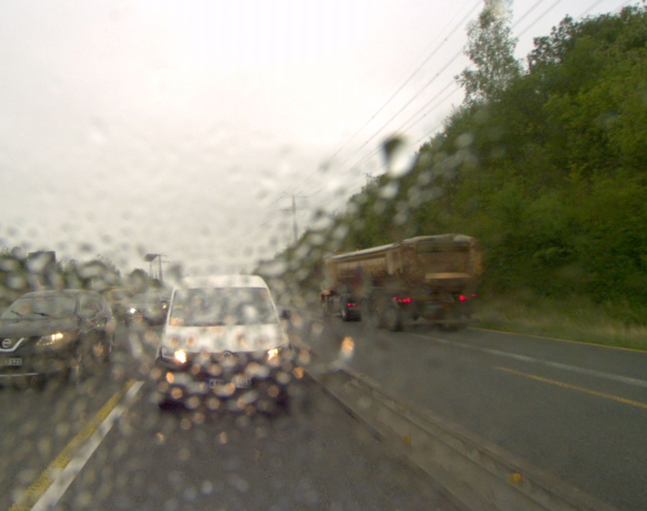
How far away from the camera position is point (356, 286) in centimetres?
2140

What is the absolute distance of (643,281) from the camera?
15951 mm

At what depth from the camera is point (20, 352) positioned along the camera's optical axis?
626 cm

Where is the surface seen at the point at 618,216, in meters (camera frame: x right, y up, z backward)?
(8.69, 1.07, -17.41)

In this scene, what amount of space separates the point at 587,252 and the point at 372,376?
1293 centimetres

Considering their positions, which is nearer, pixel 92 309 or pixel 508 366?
pixel 92 309

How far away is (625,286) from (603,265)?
3.94ft

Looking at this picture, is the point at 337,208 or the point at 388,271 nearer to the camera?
the point at 388,271

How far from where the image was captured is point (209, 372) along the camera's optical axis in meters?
5.09

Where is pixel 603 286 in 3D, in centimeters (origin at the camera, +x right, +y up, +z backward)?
(852, -112, -1764)

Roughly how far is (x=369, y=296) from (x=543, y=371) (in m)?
10.2

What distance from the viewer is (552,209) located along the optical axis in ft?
67.5

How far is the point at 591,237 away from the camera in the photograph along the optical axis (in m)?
19.4

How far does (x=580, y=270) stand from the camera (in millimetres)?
20137

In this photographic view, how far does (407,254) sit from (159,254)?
158ft

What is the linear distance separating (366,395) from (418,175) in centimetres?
4276

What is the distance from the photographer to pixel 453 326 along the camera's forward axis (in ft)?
44.8

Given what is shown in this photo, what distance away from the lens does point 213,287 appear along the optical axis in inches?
286

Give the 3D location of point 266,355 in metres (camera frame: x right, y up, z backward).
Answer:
(-0.73, -1.21, -5.55)

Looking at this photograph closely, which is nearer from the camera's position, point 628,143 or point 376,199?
point 628,143

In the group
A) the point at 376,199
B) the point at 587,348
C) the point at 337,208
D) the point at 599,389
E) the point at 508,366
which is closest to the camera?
the point at 599,389

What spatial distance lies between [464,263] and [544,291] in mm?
8232

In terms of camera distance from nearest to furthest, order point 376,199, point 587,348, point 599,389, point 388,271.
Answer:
point 599,389, point 587,348, point 388,271, point 376,199
